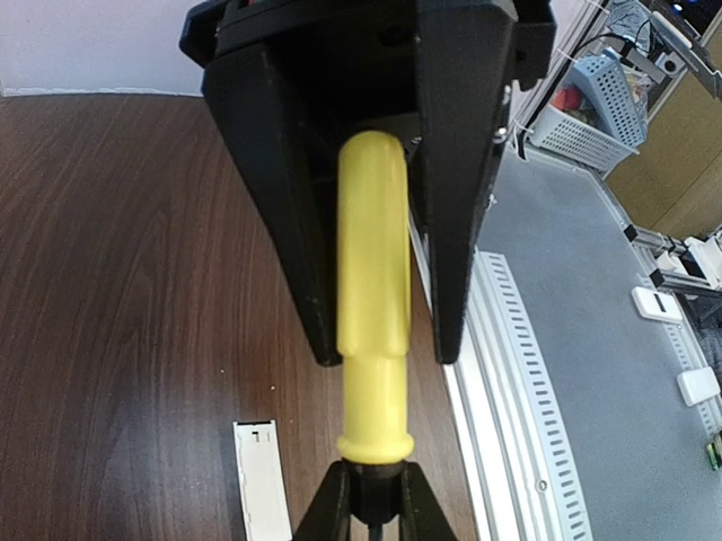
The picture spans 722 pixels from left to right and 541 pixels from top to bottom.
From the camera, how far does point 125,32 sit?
0.415m

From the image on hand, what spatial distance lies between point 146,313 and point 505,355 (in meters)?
0.345

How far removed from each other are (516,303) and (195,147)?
1.424 ft

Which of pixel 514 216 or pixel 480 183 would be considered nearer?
pixel 480 183

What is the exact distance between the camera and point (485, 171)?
0.070 m

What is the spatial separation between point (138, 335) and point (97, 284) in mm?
69

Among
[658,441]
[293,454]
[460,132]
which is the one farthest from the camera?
[658,441]

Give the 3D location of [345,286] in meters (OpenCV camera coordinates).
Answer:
(-0.006, 0.001, 0.086)

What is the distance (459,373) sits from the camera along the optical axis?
13.52 inches

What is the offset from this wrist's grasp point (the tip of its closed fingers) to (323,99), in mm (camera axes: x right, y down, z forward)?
(-15, -105, 7)

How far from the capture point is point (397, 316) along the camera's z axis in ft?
0.275

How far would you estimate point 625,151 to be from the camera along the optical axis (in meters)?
0.735

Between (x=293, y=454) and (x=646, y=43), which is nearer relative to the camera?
(x=293, y=454)

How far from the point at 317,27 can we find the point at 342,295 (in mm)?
61

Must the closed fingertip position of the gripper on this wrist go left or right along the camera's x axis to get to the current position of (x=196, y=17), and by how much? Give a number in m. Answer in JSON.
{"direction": "left", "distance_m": 0.050}

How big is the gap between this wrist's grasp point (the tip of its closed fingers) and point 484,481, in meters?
0.245

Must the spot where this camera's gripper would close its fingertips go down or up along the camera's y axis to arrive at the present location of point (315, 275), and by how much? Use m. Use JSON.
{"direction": "up", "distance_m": 0.054}

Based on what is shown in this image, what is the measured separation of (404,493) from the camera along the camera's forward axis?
0.242ft

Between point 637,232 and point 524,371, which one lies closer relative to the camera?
point 524,371

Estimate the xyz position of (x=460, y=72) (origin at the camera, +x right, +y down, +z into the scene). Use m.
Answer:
(0.017, -0.040, 0.063)

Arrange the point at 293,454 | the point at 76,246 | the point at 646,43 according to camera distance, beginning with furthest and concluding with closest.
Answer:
1. the point at 646,43
2. the point at 76,246
3. the point at 293,454

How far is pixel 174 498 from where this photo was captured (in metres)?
0.211

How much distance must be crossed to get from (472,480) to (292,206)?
0.292 metres

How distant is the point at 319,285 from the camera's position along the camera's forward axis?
87 millimetres

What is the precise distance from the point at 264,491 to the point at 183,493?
0.203 feet

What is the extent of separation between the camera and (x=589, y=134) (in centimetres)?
68.6

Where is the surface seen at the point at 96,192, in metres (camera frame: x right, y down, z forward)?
(-0.302, -0.099, 0.336)
